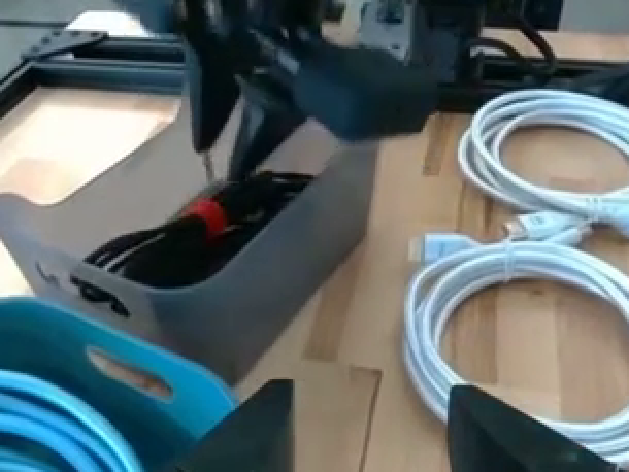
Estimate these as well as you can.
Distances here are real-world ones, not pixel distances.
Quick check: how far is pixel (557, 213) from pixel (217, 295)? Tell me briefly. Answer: Roughly 9.5 inches in a straight line.
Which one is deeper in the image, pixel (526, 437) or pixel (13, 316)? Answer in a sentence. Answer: My answer is pixel (13, 316).
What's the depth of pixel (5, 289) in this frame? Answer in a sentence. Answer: It's 15.7 inches away.
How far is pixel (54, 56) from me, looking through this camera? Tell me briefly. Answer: Around 24.7 inches.
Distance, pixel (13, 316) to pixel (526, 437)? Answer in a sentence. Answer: They're about 9.5 inches apart.
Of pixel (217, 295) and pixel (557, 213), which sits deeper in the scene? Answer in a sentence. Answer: Pixel (557, 213) is more distant.
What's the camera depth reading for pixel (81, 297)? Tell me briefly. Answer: Estimated at 12.2 inches.
